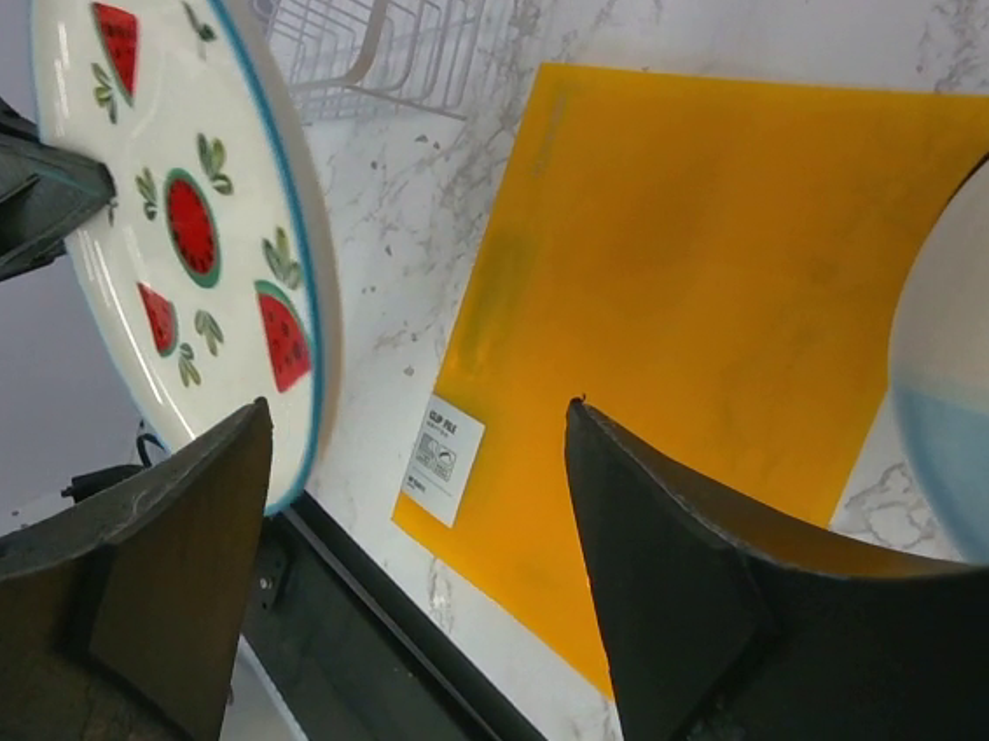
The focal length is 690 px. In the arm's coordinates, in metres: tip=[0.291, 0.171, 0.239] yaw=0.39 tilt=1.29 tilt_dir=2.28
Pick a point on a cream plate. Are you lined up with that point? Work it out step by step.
Cream plate: pixel (207, 273)
Going straight down, the gripper lands at: (800, 466)
Offset right in the image ≈ -0.102 m
Offset up in the image ≈ 0.060 m
Image right, in the arm's axes = (cos(yaw), sin(yaw)) = (cos(0.39), sin(0.39)) = (0.925, 0.380)
Image up, in the arm's axes = (-sin(yaw), cos(yaw)) = (-0.380, 0.925)
Move = offset right × image right + offset up × image up = -0.102 × (0.925, 0.380) + 0.060 × (-0.380, 0.925) = (-0.117, 0.017) m
Goal = tip + move = (0.291, 0.171) + (-0.117, 0.017) = (0.174, 0.188) m
Distance to move = √((-0.117)² + 0.017²) = 0.118 m
Lined up (within 0.02 m)? 0.118 ≥ 0.02, so no
